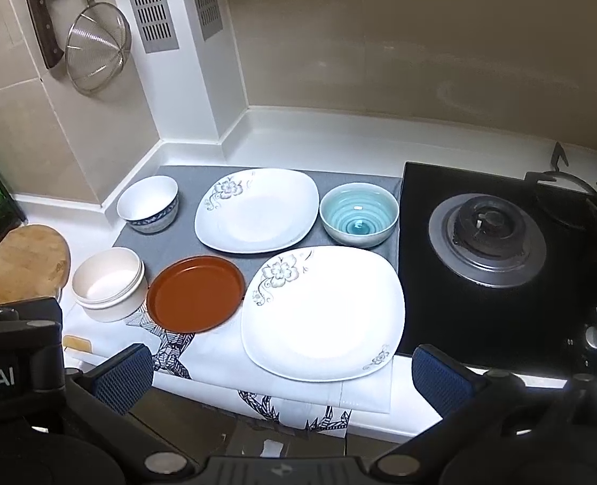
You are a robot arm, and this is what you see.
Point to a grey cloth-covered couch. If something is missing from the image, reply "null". null
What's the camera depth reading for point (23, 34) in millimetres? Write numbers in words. four hundred twenty-six millimetres
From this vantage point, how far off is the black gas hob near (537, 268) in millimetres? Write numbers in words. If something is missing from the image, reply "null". five hundred forty-one millimetres
